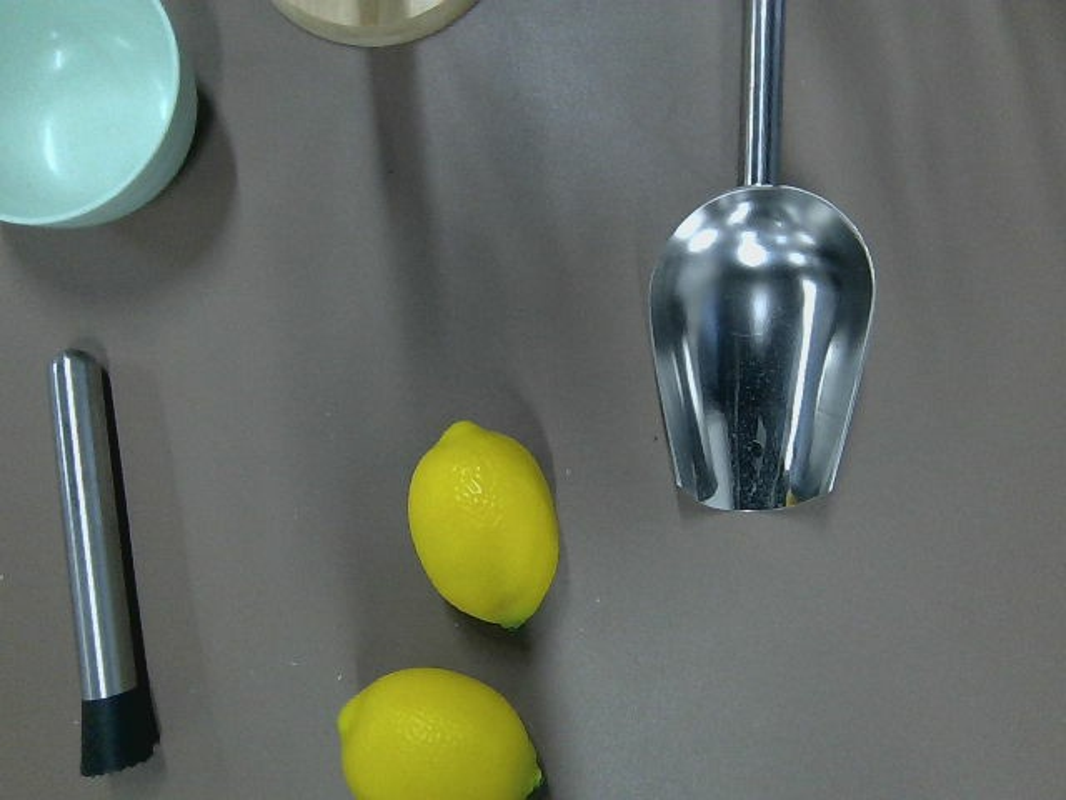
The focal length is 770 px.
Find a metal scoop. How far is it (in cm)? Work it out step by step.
Position in the image: (763, 275)
Opposite edges: (663, 255), (868, 255)
Size in pixels = 868 - 663 = 205 px
Actual size ≈ 8.7 cm
Depth = focal length · actual size / size in pixels = 770 · 8.7 / 205 = 32.7 cm
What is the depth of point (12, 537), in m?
0.405
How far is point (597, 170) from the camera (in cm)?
38.7
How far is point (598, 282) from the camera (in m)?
0.383
